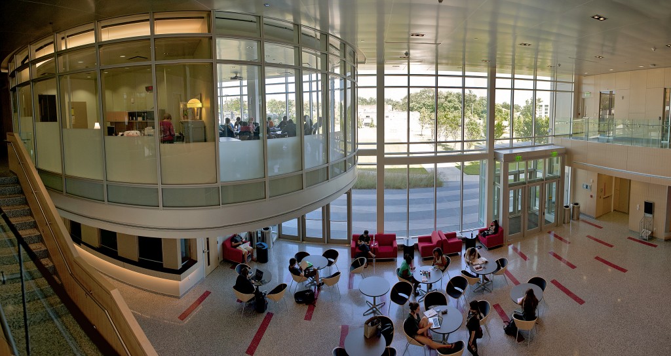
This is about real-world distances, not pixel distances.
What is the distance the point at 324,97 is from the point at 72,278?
5.89 m

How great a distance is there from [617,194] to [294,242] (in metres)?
16.0

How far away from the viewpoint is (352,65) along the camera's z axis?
1057 centimetres

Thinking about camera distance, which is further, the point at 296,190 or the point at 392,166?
the point at 392,166

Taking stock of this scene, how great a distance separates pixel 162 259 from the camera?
10375mm

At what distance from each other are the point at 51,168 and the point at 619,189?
22521mm

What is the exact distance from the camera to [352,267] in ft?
36.0

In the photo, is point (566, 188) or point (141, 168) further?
point (566, 188)

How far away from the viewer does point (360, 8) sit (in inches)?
268

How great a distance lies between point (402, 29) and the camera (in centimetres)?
849

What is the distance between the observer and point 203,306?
9602 millimetres

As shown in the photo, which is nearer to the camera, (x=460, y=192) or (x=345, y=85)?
(x=345, y=85)

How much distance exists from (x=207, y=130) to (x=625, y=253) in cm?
1417

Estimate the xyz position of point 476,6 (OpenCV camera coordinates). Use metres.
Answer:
(2.53, -3.06, 6.65)

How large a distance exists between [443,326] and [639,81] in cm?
1582

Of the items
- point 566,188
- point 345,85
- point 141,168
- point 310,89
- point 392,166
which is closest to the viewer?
point 141,168

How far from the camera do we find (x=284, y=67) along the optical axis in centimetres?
748

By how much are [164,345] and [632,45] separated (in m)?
14.0

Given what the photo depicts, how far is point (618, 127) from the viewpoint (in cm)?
1445

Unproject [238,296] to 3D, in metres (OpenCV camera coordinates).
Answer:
(-2.36, 2.88, 9.09)

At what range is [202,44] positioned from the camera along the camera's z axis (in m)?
6.69

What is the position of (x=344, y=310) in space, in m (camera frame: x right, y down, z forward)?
(0.22, 3.34, 9.39)

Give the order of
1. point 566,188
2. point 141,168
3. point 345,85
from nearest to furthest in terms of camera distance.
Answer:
point 141,168
point 345,85
point 566,188
